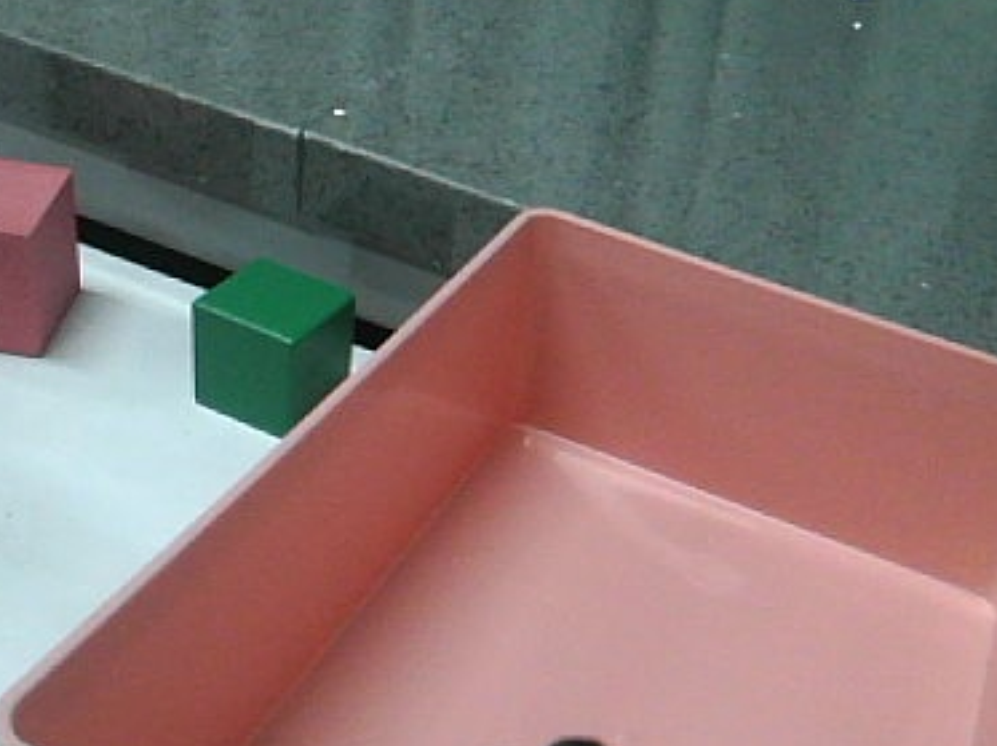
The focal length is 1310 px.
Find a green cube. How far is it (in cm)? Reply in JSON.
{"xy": [273, 332], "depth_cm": 52.6}
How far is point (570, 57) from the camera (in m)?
0.691
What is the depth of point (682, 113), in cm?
65.9
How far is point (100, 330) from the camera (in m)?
0.593
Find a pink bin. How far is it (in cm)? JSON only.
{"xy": [688, 514], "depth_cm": 55.0}
